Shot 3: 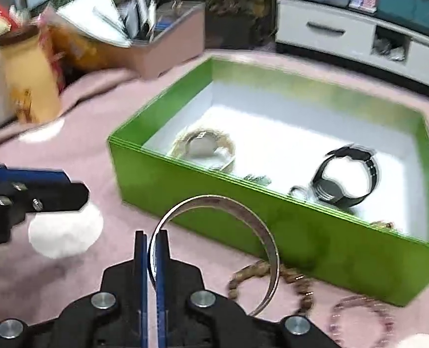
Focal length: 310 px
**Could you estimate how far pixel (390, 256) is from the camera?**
Roughly 17.3 cm from the viewpoint.

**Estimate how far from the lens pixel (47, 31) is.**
That's 39.3 cm.

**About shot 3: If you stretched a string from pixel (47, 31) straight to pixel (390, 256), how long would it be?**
I get 52.2 cm.

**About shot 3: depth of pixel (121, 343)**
About 6.3 cm.

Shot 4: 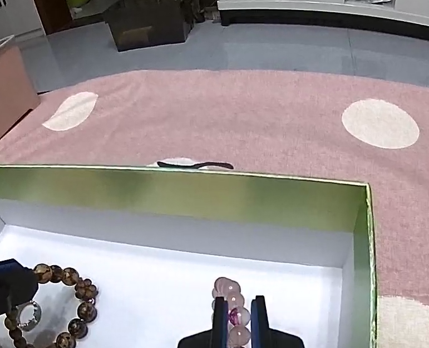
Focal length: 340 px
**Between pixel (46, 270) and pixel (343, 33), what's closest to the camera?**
Going with pixel (46, 270).

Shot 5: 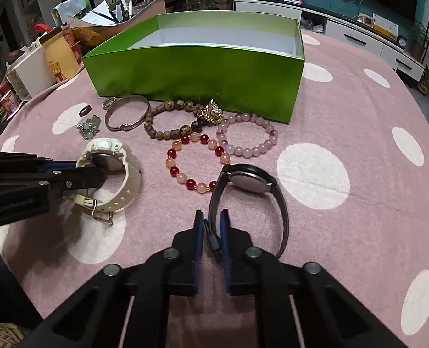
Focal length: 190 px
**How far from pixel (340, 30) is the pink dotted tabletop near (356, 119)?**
171.4 cm or so.

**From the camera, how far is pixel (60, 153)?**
18.7 cm from the camera.

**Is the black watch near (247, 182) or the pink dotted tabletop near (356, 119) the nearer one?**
The black watch is closest.

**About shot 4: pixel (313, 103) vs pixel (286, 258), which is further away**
Pixel (313, 103) is deeper.

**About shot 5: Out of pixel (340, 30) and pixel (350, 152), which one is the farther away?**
Pixel (340, 30), I'd say.

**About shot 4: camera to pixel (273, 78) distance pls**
Pixel (273, 78) sits about 34.0 cm away.

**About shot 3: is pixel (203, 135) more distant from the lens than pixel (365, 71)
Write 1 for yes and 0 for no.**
0

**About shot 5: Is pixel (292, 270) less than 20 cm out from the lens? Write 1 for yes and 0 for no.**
1

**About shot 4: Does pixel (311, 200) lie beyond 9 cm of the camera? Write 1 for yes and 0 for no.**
1

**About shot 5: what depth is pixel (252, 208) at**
Its depth is about 14.1 cm.

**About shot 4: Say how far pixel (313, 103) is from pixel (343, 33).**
Straight line: 139.8 cm.

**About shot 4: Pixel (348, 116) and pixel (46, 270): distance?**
Best guess: 26.8 cm.

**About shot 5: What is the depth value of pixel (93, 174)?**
14.4 cm from the camera.

